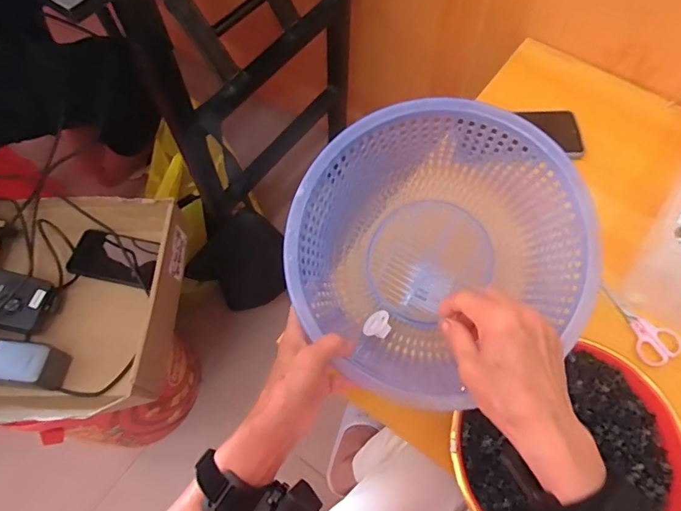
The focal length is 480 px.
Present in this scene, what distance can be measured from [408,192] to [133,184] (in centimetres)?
85.7

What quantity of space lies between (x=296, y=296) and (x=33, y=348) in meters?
0.410

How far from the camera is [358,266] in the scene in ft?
1.821

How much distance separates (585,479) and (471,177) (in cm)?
33.4

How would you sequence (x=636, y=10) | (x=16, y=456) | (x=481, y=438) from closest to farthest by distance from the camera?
(x=481, y=438), (x=636, y=10), (x=16, y=456)

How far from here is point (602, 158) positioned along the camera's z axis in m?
0.618

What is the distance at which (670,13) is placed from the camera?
606 mm

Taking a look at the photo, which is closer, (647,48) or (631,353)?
(631,353)

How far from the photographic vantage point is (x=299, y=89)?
105.3cm

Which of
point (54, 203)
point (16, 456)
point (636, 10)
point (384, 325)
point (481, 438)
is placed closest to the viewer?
point (481, 438)

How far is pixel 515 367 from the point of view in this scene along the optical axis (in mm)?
303

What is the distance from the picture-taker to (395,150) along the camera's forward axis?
50.0 cm

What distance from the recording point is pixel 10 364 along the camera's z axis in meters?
0.613

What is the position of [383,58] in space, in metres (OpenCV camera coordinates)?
(0.082, -0.373, 0.912)

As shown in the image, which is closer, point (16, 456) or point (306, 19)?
point (306, 19)

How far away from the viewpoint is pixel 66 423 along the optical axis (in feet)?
2.208

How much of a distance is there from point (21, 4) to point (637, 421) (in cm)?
88.9

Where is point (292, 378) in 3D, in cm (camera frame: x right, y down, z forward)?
(-3.9, 10.0, 38.8)

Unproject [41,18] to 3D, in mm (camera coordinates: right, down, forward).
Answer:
(-422, -334, 688)

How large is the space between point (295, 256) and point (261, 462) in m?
0.178

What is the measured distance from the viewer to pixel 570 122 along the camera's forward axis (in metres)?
0.644

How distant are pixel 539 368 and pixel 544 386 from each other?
12 millimetres

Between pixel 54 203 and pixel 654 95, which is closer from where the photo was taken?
pixel 654 95
